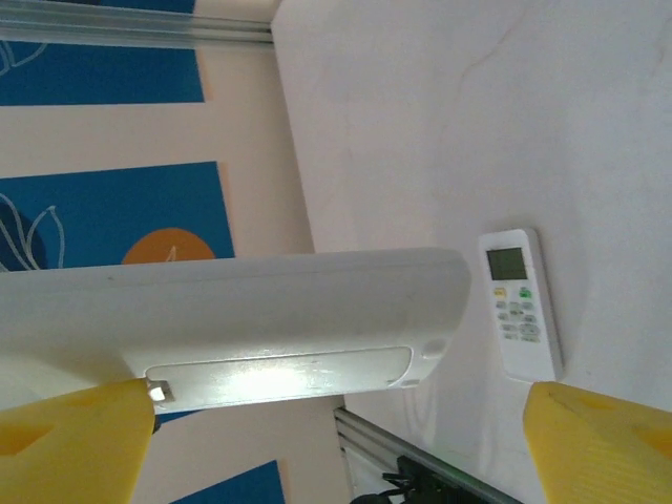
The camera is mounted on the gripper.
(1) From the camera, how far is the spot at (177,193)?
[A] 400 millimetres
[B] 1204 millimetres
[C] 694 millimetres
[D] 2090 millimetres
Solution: C
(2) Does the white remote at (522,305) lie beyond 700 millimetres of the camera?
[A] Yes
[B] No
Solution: B
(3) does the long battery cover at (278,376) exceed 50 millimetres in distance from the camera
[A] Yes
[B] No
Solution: A
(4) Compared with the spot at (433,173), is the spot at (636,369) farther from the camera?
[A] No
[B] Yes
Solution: A
